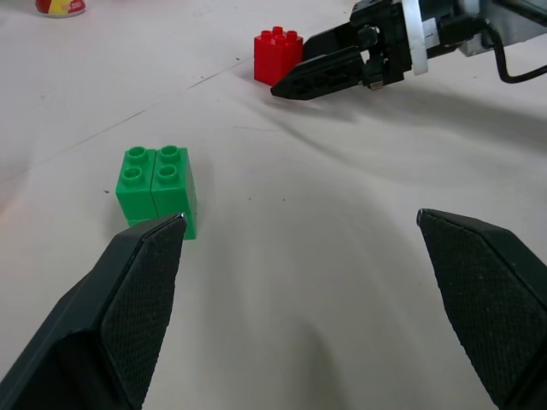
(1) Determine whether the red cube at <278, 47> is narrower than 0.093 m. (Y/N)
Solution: Y.
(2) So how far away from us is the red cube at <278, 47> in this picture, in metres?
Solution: 0.27 m, roughly.
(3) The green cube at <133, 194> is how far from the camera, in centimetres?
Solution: About 16 cm from the camera.
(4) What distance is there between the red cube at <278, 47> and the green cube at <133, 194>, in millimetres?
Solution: Best guess: 182 mm.
